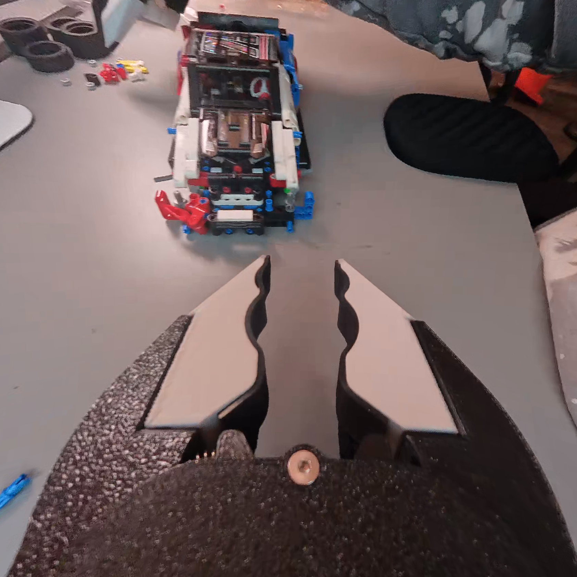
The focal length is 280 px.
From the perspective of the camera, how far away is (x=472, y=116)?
0.976ft

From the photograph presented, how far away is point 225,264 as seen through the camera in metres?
0.209

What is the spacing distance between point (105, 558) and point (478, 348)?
21.2cm

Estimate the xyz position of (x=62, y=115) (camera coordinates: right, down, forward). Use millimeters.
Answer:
(-222, -170, 287)

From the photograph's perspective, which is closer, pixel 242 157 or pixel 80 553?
pixel 80 553

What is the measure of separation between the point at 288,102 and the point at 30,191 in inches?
8.76

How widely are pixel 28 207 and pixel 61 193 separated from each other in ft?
0.079

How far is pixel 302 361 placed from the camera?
0.572ft

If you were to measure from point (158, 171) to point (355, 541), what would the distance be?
287 mm

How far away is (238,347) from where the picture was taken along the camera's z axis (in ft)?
0.274

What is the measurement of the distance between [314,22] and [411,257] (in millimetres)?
472

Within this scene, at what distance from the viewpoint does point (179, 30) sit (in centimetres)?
40.0

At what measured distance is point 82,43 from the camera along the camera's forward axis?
1.093ft

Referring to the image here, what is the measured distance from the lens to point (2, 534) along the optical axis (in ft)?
0.426

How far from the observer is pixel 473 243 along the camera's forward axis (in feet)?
0.757

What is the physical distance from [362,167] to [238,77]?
134mm

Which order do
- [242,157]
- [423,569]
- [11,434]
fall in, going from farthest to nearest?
[242,157], [11,434], [423,569]

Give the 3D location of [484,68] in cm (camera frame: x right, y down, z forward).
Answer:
(51.3, -57.4, 69.3)

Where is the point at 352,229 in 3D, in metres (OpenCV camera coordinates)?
(0.056, -0.050, 0.232)

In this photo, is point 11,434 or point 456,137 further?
point 456,137

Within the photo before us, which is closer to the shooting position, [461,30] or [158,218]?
[158,218]

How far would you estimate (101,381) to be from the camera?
164 millimetres

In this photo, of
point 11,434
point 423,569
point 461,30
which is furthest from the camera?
point 461,30
